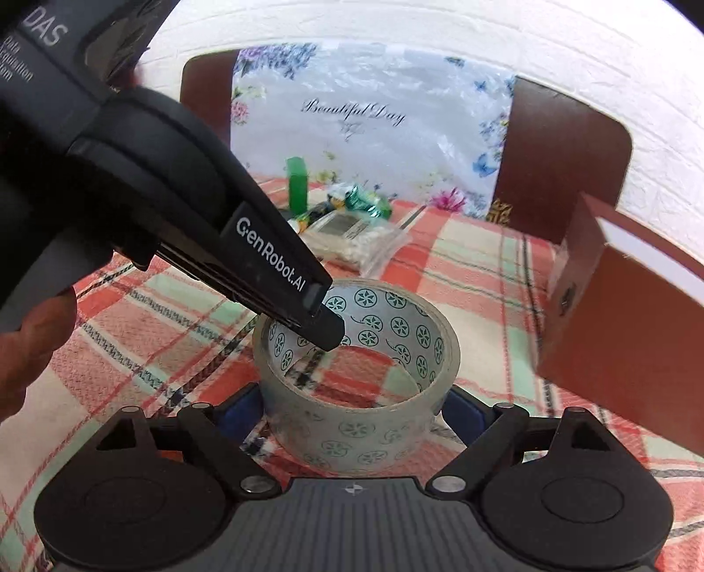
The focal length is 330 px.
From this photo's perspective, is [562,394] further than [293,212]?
No

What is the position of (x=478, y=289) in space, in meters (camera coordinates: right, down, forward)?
(0.112, -0.019, 0.283)

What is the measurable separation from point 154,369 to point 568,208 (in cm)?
54.1

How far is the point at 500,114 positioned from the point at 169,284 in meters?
0.47

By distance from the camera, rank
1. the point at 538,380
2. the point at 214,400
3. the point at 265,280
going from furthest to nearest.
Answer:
the point at 538,380, the point at 214,400, the point at 265,280

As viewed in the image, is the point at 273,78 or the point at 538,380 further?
the point at 273,78

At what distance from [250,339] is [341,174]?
39.7 centimetres

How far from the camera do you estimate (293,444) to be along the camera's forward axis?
0.12 metres

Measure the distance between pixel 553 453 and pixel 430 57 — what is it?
0.51m

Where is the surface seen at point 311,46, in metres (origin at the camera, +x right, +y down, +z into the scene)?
(-0.073, -0.432, 0.404)

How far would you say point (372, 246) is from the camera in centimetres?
26.9

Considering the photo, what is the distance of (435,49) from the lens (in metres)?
0.37

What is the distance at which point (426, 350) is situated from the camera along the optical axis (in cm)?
14.3

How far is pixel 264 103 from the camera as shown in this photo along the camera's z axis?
474 mm

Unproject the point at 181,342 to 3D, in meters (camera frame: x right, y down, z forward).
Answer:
(-0.107, 0.020, 0.179)

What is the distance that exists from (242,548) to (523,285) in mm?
334

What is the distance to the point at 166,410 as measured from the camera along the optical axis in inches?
5.46

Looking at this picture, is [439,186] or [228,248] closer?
[228,248]

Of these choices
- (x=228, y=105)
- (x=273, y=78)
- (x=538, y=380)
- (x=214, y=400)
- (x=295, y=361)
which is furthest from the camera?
(x=228, y=105)

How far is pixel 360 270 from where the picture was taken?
26.2cm

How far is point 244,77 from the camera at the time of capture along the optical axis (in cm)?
45.6

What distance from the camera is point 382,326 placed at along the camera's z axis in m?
0.16

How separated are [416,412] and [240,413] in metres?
0.06
